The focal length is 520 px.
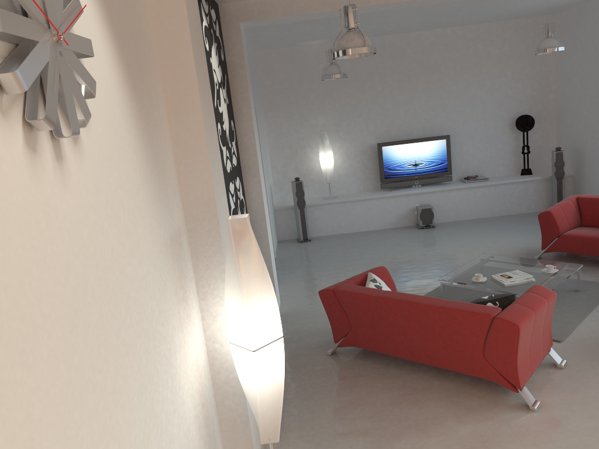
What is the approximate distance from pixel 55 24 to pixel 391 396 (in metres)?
3.59

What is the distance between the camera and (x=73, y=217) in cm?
168

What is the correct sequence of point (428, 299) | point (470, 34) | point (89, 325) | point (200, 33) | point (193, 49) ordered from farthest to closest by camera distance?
point (470, 34) > point (428, 299) > point (200, 33) > point (193, 49) > point (89, 325)

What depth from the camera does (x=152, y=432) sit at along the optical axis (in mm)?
2160

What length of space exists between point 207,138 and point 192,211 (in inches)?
17.3

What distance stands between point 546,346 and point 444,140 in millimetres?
6106

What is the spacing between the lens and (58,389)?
1467 mm

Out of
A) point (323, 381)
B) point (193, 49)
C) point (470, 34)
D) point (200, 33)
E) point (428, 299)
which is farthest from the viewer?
point (470, 34)

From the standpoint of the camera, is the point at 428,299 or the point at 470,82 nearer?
the point at 428,299

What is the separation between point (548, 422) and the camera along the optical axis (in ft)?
11.8

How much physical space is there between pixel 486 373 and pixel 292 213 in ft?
20.1

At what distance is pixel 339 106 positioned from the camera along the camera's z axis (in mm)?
9851

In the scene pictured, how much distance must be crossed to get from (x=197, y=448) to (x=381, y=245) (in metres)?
6.16

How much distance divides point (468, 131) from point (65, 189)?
9.33 metres

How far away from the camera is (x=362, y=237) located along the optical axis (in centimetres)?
932

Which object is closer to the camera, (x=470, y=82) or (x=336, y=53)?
(x=336, y=53)

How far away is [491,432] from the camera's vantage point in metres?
3.56

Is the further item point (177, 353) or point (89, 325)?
point (177, 353)

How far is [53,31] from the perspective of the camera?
5.03 feet

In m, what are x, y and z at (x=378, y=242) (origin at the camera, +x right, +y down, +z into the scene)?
(1.33, 0.31, 8.80)

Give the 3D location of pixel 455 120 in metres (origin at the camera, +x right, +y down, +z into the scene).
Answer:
(2.97, -1.99, 9.88)

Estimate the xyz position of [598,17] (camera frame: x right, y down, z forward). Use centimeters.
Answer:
(467, -324, 812)

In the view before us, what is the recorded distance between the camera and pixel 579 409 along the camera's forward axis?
3703 mm
